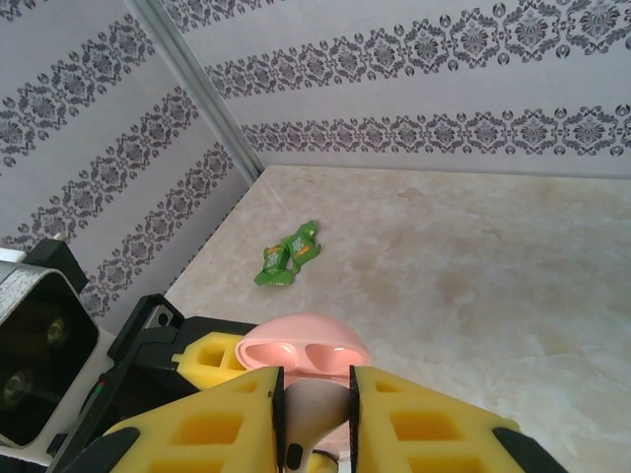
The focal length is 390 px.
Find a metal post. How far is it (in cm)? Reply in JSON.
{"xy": [197, 74], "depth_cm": 73.8}
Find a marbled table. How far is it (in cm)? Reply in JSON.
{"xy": [473, 256], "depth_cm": 49.9}
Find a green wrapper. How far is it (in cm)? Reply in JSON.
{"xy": [284, 254], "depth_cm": 62.7}
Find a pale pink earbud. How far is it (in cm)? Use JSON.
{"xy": [299, 426], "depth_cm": 8.7}
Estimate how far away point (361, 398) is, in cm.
7.3
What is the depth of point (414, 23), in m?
0.474
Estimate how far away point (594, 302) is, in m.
0.404
